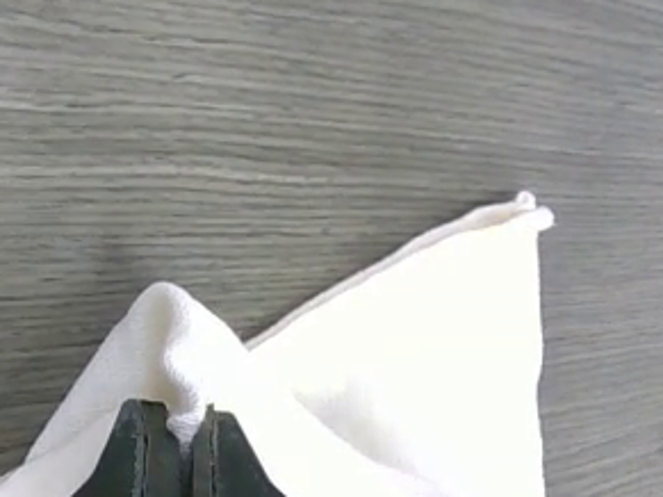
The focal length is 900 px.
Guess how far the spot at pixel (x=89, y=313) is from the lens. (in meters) The camera is 0.159 m from the spot at pixel (x=89, y=313).
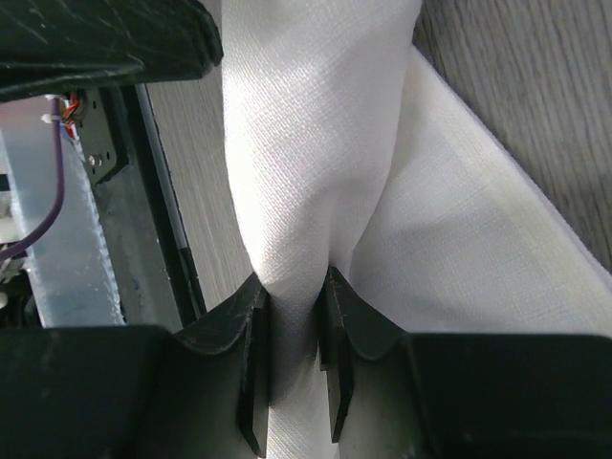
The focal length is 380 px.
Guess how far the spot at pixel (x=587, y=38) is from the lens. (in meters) The camera is 0.085 m from the spot at pixel (x=587, y=38).
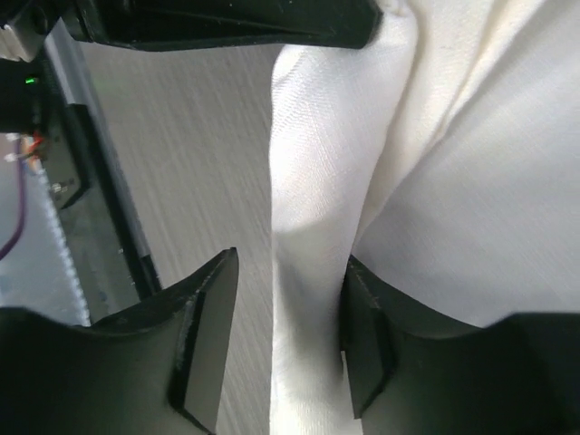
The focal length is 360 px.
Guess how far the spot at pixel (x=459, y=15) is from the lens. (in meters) The camera is 0.112 m from the spot at pixel (x=459, y=15).
